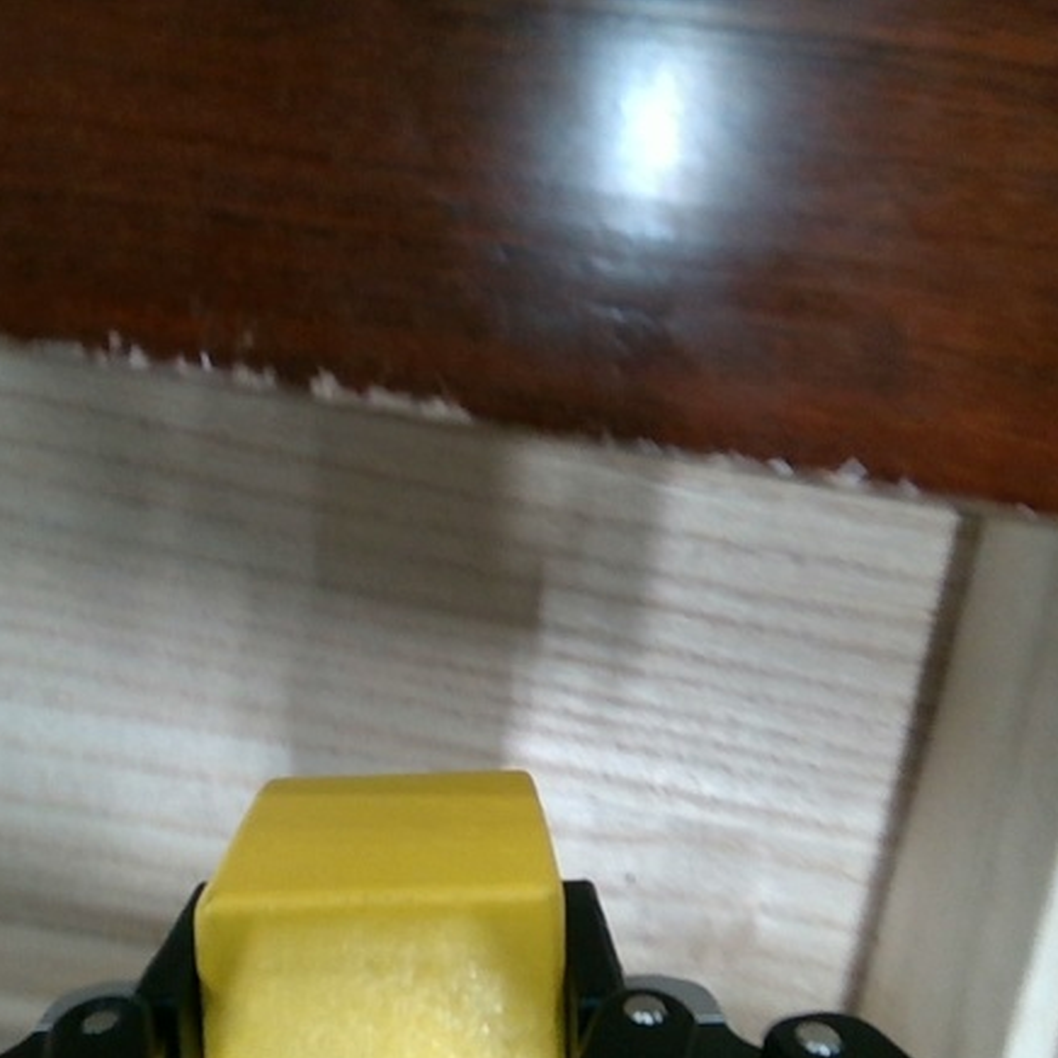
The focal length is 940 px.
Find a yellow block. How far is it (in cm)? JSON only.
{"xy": [379, 920], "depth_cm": 12.1}
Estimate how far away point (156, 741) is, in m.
0.212
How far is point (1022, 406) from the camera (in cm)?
11.9
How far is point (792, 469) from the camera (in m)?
0.119
